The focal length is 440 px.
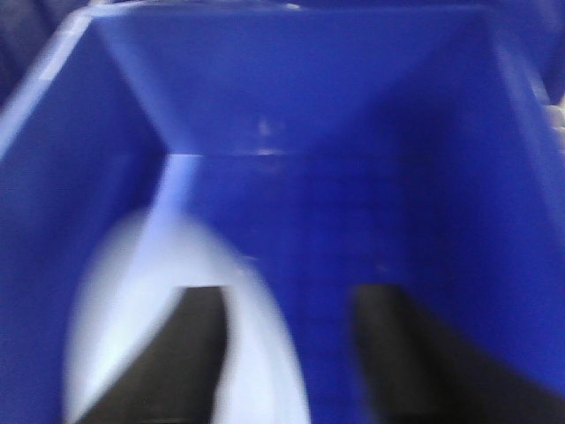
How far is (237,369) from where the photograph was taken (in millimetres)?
329

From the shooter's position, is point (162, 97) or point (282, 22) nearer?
point (282, 22)

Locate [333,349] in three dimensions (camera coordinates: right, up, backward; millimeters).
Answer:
(41, -121, -350)

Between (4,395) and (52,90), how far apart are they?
210mm

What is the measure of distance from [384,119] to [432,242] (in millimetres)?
127

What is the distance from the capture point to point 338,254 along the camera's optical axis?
1.328ft

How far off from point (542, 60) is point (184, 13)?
1.072 ft

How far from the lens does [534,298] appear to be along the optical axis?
0.235m

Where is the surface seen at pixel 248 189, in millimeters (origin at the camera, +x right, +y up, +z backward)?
(-35, 9, -461)

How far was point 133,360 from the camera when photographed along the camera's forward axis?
8.1cm

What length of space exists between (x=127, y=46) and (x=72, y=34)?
4.8 centimetres

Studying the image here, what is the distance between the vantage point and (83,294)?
36.2 centimetres

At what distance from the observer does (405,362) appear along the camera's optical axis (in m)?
0.079

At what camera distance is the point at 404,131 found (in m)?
0.439

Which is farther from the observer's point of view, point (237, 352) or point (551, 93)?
point (551, 93)

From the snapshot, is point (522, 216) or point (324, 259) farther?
point (324, 259)

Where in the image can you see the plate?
[141,283]

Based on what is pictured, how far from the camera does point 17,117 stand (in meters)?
0.296
